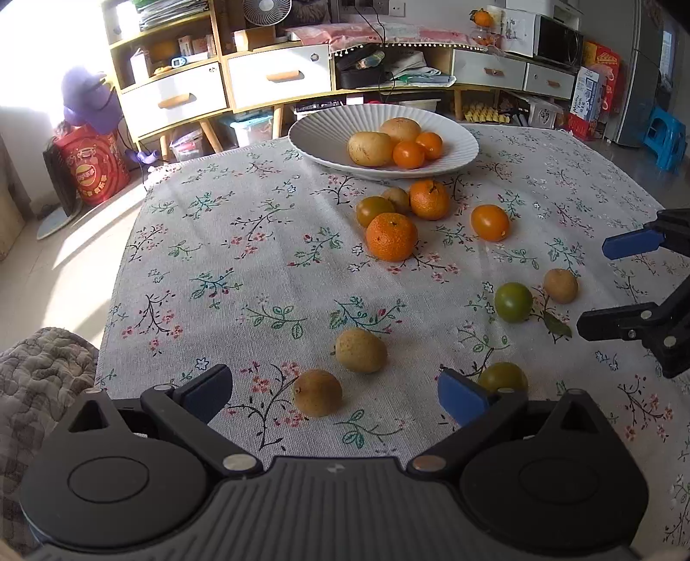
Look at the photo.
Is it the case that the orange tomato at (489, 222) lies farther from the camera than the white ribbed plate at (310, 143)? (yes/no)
no
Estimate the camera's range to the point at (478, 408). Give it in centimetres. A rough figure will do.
I'd estimate 9 cm.
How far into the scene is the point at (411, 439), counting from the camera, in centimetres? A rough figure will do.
It's 14 cm away.
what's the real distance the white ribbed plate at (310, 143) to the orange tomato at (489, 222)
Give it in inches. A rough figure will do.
Approximately 8 in.
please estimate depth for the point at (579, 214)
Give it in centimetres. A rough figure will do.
Roughly 27 cm from the viewpoint.
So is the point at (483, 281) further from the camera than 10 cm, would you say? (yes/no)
yes
